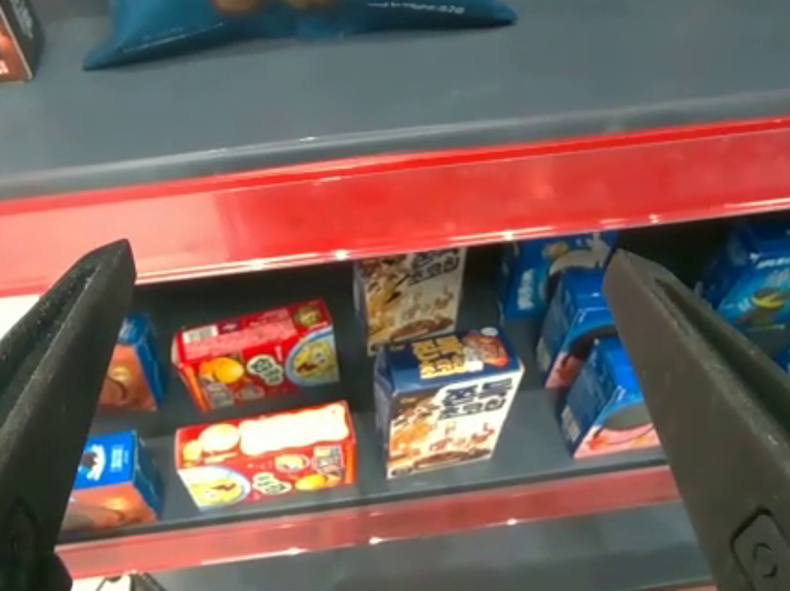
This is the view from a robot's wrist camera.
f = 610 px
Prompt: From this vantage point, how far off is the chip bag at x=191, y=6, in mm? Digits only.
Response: 258

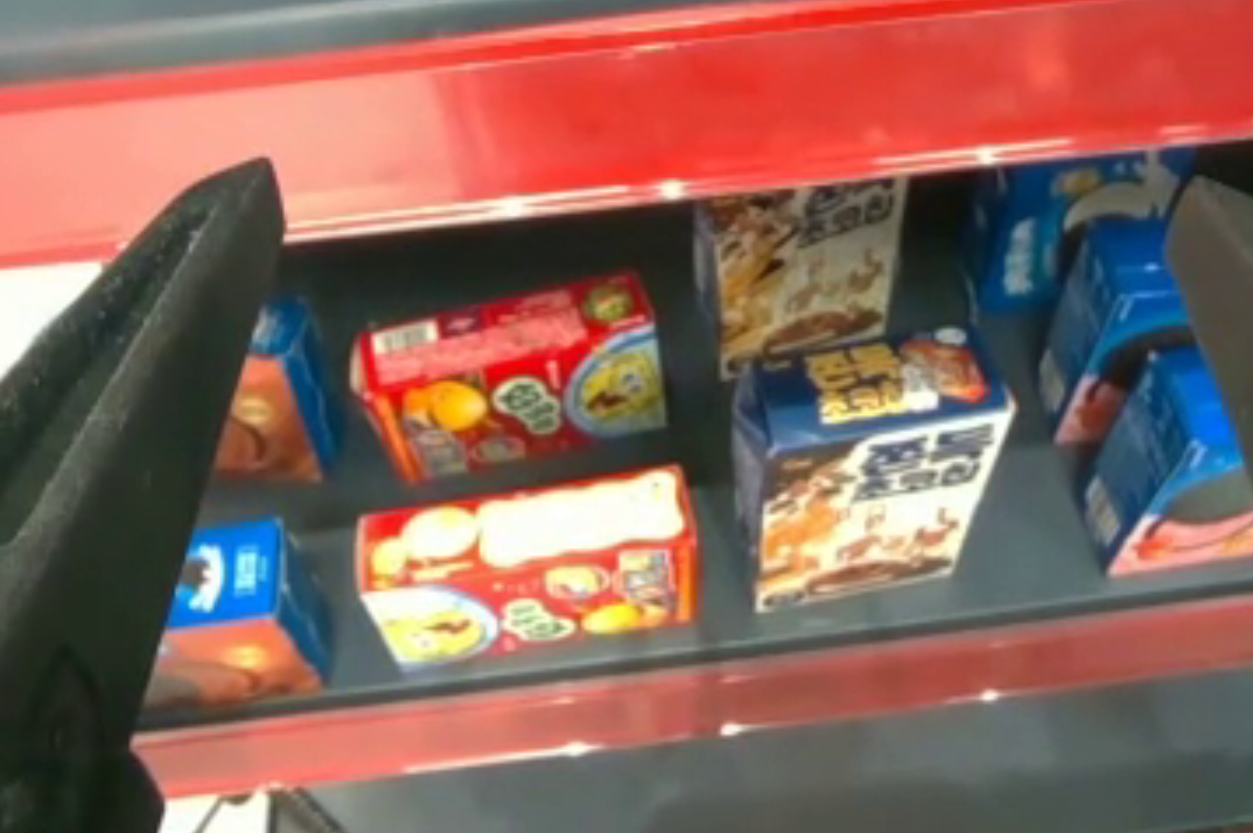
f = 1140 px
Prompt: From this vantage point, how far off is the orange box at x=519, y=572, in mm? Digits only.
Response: 527

